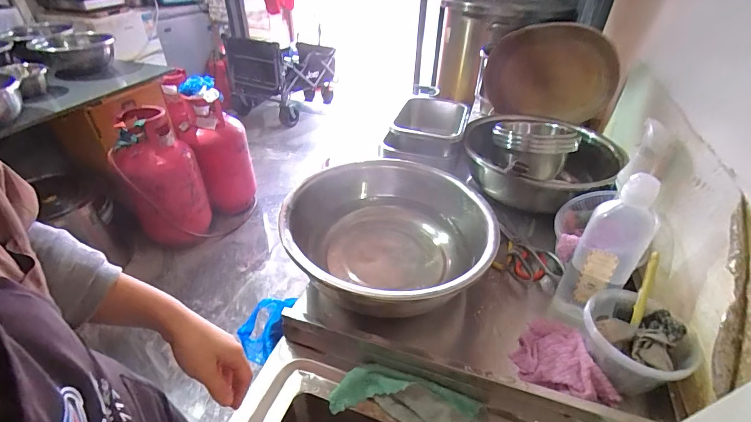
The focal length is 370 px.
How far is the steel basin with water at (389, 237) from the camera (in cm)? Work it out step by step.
Edges: (278, 234), (501, 234)
Physical size ≈ 43.2 cm
Size in the image = 501 − 278 = 223 px
Distance from the camera = focal length × physical size / size in the image = 370 × 43.2 / 223 = 71.7 cm
